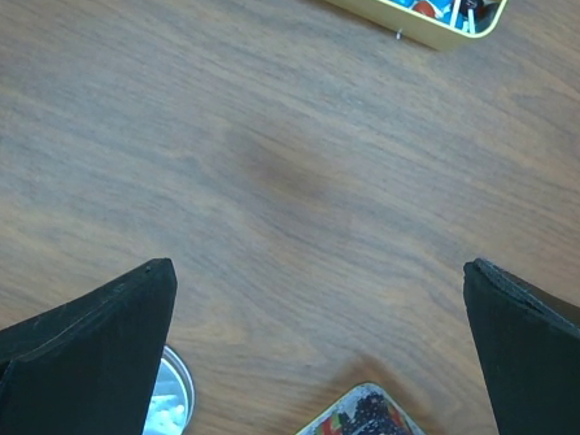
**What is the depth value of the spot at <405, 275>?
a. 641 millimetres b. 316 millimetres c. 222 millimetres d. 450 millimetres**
b

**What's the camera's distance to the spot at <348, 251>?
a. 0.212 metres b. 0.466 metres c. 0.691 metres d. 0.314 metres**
d

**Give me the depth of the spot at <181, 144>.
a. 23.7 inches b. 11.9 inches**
b

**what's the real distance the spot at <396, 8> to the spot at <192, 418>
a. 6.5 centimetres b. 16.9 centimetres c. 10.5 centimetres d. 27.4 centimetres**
d

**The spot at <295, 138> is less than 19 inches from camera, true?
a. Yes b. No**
a

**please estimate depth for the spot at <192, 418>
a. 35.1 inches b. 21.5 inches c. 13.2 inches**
c

